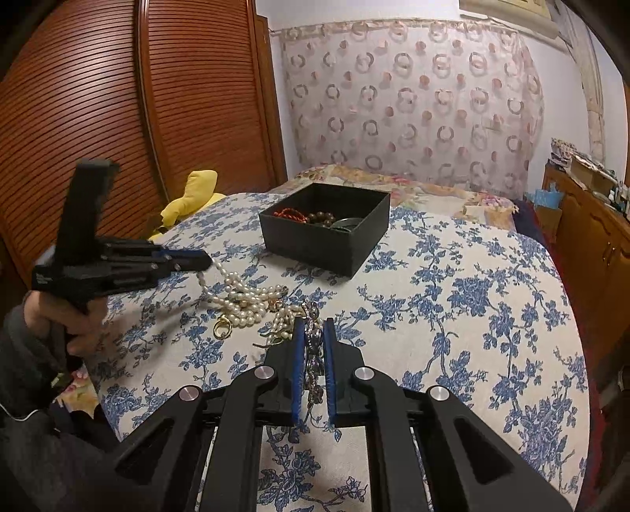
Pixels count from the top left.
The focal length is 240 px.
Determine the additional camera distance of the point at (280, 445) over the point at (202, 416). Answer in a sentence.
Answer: The gap is 0.071 m.
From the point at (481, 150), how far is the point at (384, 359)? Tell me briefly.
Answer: Straight line: 2.100 m.
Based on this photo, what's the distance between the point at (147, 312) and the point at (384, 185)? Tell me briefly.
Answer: Somewhere around 1.304 m.
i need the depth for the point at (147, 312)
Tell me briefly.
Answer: Roughly 0.250 m from the viewpoint.
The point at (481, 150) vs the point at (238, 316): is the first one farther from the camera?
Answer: Yep
